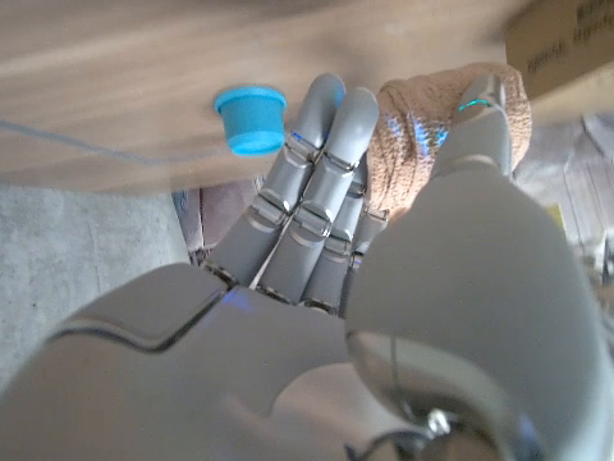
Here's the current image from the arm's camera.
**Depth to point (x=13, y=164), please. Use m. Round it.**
Looks like 0.41 meters.

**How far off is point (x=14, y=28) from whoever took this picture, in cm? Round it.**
Roughly 18 centimeters.

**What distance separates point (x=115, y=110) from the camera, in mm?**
Around 297 millimeters.

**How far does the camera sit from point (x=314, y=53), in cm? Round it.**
Point (x=314, y=53) sits about 24 centimeters away.

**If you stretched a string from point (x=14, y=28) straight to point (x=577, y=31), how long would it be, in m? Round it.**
Best guess: 0.35 meters.

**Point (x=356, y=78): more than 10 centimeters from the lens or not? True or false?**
true

